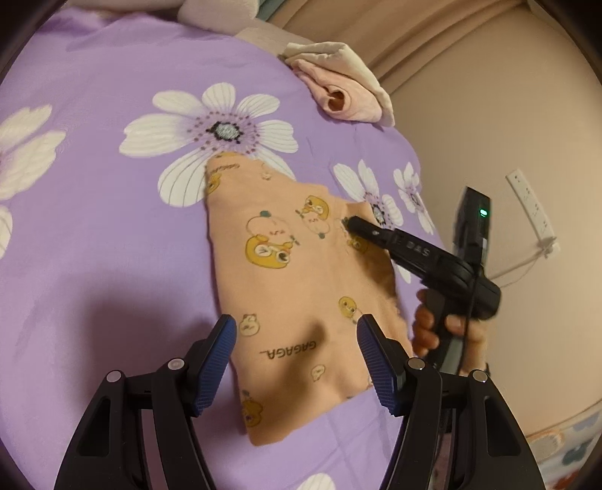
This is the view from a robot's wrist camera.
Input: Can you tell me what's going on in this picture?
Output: A folded peach cloth with cartoon duck prints lies on a purple floral bedsheet, with open gripper jaws in front and a hand holding another black gripper device at the right.
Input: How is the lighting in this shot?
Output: Warm, slightly dim indoor light
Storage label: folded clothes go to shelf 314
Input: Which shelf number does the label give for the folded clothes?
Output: Shelf 314
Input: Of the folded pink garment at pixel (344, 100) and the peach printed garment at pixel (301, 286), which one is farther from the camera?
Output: The folded pink garment.
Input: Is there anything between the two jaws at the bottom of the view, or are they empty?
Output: Empty, nothing gripped
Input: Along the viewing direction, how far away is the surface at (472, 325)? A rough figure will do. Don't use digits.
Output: One hundred sixty-one millimetres.
